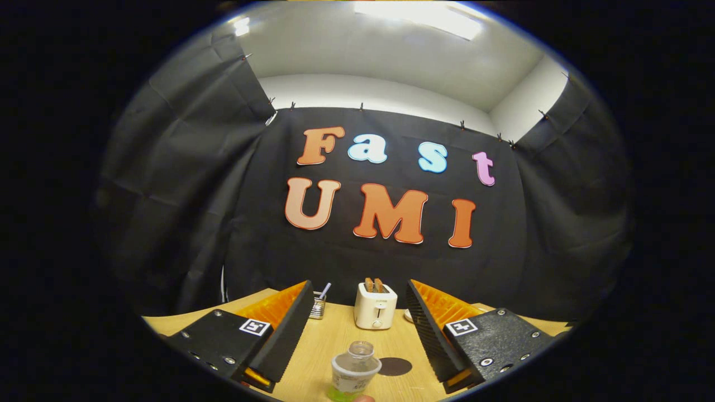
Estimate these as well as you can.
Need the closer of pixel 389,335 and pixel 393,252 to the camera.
pixel 389,335

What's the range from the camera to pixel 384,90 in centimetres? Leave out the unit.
204.8

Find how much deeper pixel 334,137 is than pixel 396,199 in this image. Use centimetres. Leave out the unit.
14.0

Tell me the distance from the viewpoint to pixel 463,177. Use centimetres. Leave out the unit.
101.1

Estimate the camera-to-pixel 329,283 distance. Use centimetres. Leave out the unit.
77.8

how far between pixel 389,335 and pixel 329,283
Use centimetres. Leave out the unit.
40.5

